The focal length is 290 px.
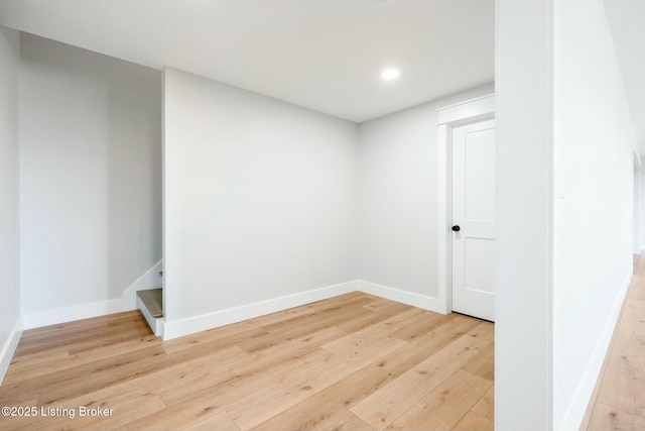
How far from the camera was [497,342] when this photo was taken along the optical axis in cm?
117

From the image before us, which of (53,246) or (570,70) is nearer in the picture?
(570,70)

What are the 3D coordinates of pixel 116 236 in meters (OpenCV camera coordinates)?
(-2.23, 0.23, 3.18)

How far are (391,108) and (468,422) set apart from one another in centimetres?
313

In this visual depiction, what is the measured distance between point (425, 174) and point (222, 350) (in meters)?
2.73

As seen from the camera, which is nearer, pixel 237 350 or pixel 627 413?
pixel 627 413

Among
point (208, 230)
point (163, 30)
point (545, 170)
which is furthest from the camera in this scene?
point (208, 230)

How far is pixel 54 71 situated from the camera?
2.84 meters

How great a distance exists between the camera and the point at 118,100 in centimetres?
316

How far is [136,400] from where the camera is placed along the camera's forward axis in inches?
67.8

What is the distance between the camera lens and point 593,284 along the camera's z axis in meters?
1.81

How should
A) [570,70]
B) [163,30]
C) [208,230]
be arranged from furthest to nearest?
[208,230] → [163,30] → [570,70]

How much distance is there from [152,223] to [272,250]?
4.77ft

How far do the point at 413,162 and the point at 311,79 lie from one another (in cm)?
154

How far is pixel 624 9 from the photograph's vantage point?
212 cm

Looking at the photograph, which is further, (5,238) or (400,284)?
(400,284)

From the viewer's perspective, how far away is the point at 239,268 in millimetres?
3008

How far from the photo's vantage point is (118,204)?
125 inches

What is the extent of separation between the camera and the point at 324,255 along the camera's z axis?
379 centimetres

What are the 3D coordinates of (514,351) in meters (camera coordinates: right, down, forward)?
(0.72, 0.51, 1.11)

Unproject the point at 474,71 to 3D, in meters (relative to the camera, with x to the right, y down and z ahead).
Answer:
(1.35, -1.28, 2.62)

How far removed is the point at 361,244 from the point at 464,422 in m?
2.73

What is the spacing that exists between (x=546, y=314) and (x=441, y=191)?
7.65 feet
